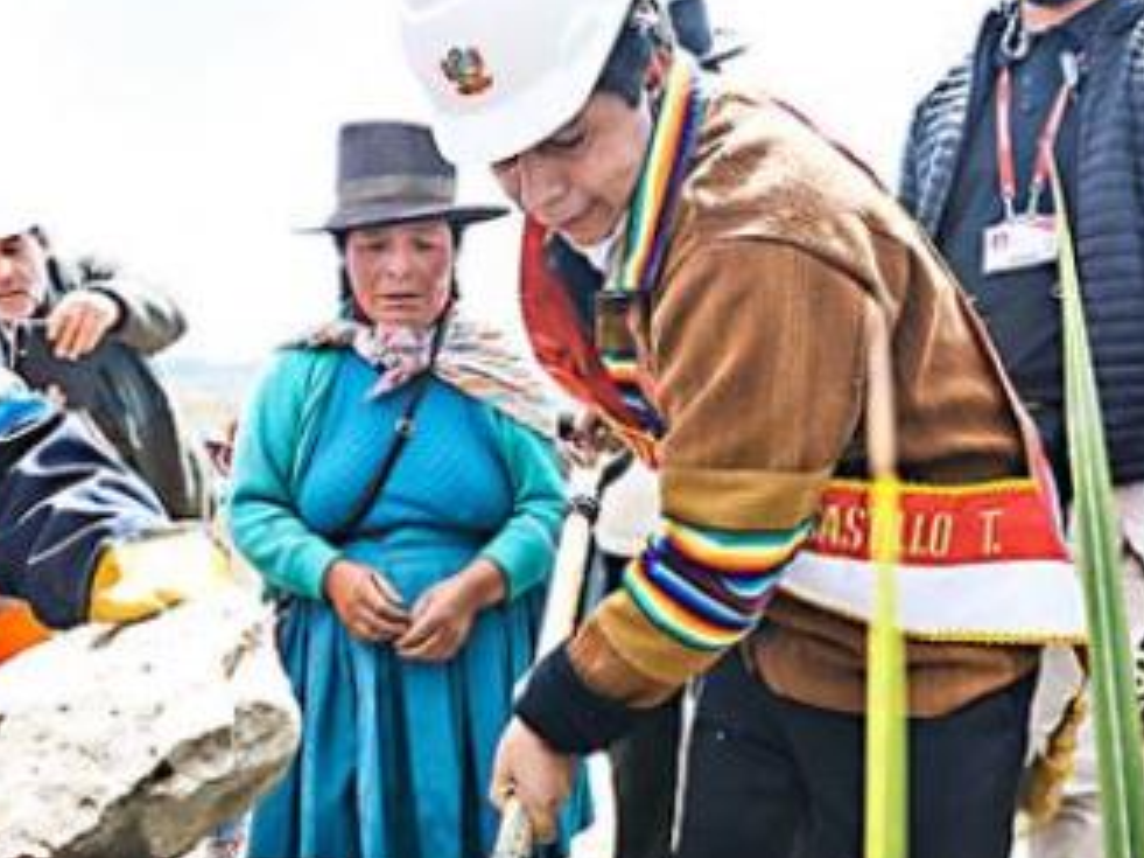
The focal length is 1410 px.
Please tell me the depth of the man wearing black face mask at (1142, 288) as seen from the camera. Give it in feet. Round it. 6
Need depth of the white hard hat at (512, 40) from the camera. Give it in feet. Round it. 5
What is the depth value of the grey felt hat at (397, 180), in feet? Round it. 7
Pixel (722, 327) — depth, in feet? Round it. 4
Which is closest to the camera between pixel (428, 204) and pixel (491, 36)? pixel (491, 36)
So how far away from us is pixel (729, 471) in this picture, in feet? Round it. 4
